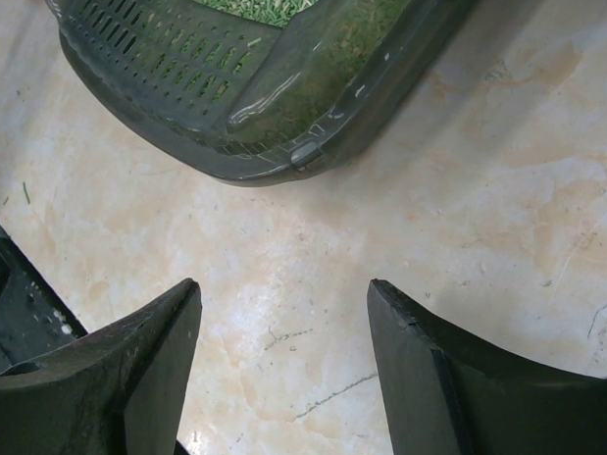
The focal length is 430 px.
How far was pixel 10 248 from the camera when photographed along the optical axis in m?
0.381

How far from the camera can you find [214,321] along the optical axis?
0.848ft

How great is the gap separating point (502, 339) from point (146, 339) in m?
0.153

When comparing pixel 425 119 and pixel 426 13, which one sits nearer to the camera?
pixel 426 13

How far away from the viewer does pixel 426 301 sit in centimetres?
20.2

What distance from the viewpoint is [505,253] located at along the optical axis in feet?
0.622

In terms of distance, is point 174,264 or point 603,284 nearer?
point 603,284

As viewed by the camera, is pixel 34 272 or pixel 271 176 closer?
pixel 271 176

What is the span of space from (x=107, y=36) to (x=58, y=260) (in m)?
0.196

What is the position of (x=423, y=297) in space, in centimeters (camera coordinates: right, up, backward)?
(5.7, -3.3, -20.3)

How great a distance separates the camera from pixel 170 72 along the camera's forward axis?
0.206m

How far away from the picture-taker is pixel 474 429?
0.066 meters

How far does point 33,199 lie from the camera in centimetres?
37.8

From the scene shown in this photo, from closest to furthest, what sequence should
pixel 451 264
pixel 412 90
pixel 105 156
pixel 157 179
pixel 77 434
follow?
pixel 77 434
pixel 451 264
pixel 412 90
pixel 157 179
pixel 105 156

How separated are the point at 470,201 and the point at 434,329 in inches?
4.74

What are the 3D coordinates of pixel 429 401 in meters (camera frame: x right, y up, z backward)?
(0.026, -0.036, -0.087)

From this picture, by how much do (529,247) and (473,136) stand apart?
2.31 inches

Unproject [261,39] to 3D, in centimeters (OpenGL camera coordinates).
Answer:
(-1.9, 8.2, -18.5)

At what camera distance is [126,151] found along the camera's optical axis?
1.073 ft

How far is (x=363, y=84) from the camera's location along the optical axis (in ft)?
0.550

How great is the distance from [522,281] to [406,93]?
0.111 m

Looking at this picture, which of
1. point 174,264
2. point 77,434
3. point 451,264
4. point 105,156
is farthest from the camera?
point 105,156

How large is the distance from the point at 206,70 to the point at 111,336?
0.458ft
